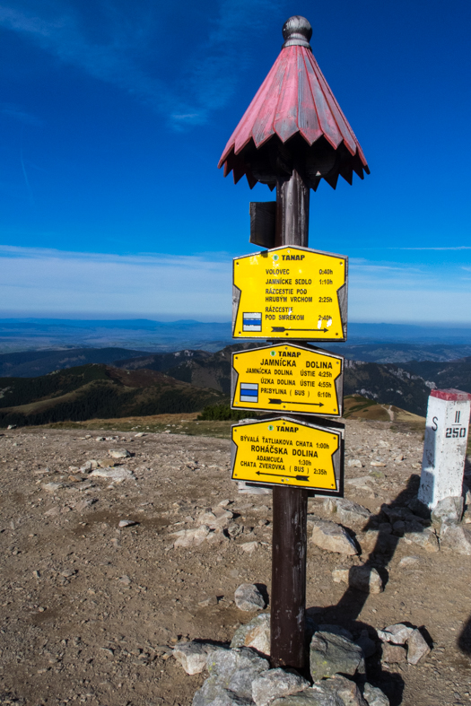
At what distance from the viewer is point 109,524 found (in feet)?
23.9

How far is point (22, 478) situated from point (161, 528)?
13.2 ft

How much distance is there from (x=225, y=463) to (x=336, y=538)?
186 inches

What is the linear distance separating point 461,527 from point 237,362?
16.7 feet

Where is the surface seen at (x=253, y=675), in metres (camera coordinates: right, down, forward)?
(0.15, 2.76, 3.71)

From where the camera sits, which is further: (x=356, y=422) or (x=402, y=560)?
(x=356, y=422)

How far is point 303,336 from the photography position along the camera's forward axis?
372 cm

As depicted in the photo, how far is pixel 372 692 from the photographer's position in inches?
140

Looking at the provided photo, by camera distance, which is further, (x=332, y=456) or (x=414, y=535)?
(x=414, y=535)

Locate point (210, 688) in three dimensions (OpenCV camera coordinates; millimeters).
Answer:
(-215, 2872, 3711)

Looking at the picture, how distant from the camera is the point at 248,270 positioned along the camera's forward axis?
3.92 meters

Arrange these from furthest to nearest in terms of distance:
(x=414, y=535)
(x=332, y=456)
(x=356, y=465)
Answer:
(x=356, y=465) → (x=414, y=535) → (x=332, y=456)

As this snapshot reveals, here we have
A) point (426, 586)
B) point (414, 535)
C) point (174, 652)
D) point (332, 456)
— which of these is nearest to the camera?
point (332, 456)

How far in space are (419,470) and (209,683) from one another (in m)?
7.98

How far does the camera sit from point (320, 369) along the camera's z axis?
3713 millimetres

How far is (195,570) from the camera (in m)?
5.94

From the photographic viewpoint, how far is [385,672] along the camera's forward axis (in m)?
4.16

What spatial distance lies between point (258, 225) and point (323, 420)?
1828 millimetres

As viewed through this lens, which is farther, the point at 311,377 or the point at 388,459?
the point at 388,459

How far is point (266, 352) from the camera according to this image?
153 inches

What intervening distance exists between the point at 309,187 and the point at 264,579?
4.88 metres

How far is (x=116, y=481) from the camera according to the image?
9273 mm

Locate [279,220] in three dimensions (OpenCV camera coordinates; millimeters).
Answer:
(389, -1176, 3840)
